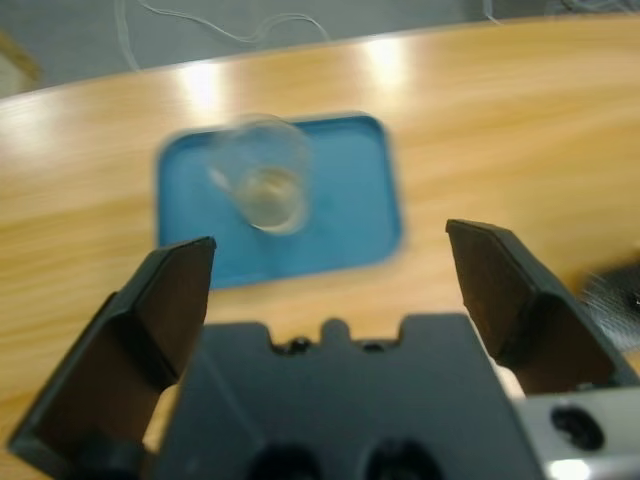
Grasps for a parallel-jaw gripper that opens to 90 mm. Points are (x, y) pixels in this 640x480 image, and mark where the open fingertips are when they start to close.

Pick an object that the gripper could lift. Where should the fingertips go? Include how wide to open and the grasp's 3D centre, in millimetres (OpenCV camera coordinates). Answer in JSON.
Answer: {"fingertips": [[225, 210], [310, 185]], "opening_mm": 88, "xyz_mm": [-58, -62, 298]}

